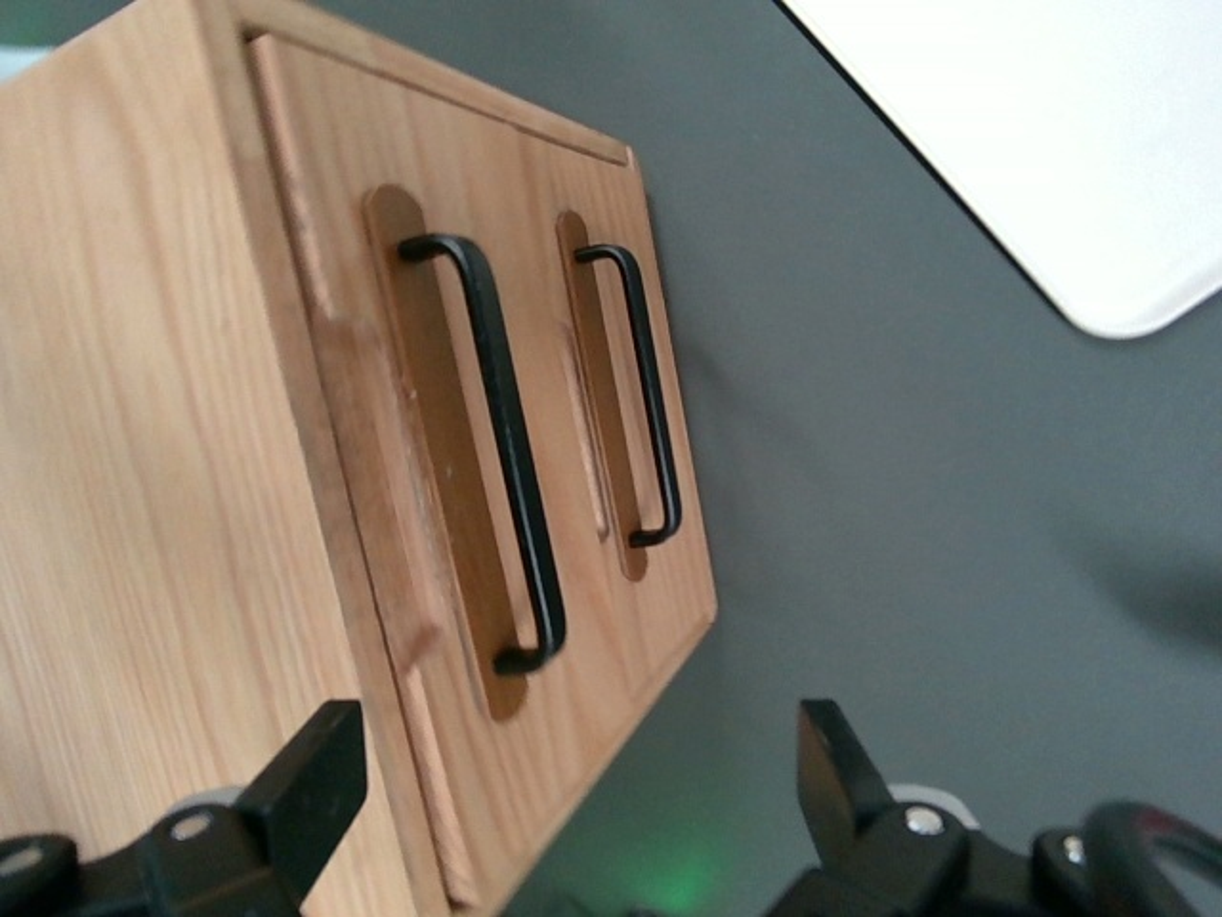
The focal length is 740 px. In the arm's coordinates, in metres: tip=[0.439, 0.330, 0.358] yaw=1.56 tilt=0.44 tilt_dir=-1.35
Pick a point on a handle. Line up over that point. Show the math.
Handle: at (516, 660)
Where the gripper would land: (844, 419)
Gap right in the picture: about -0.081 m
Gap up in the picture: about -0.055 m
Picture right, in the arm's axes = (cos(yaw), sin(yaw)) = (cos(1.56), sin(1.56)) = (0.011, 1.000)
Picture up, in the arm's axes = (-sin(yaw), cos(yaw)) = (-1.000, 0.011)
Move = gap right * picture right + gap up * picture up = -0.081 * (0.011, 1.000) + (-0.055) * (-1.000, 0.011) = (0.054, -0.082) m
Goal = tip + move = (0.439, 0.330) + (0.054, -0.082) = (0.493, 0.248) m
Length of the move = sqrt(0.054^2 + (-0.082)^2) = 0.098 m
Lined up before the move (within 0.02 m)? 0.098 >= 0.02, so no
